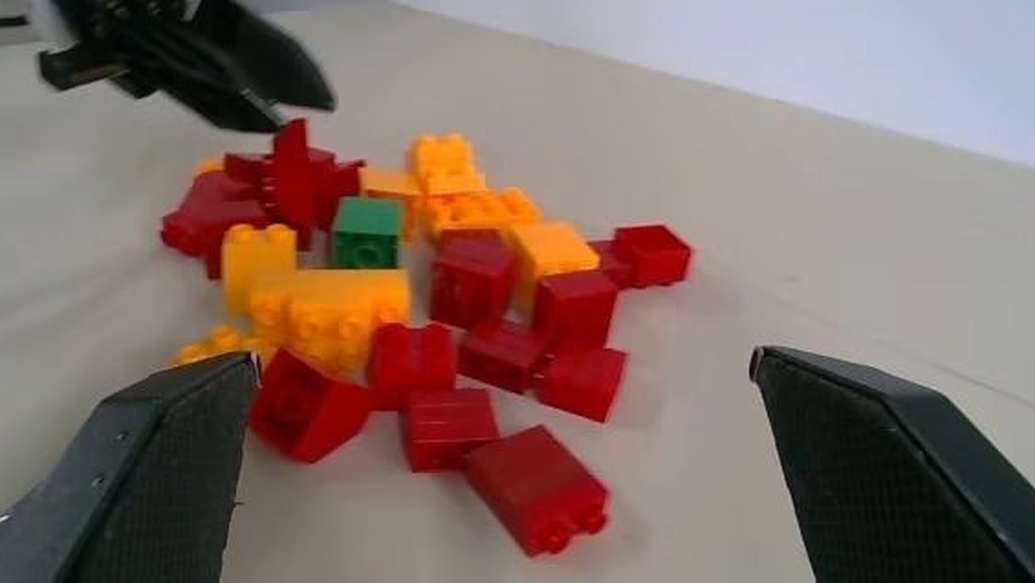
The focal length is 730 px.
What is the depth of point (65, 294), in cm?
32.4
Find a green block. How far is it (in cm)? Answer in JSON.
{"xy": [367, 233], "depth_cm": 32.9}
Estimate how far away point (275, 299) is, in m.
0.284
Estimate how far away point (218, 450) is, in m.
0.087
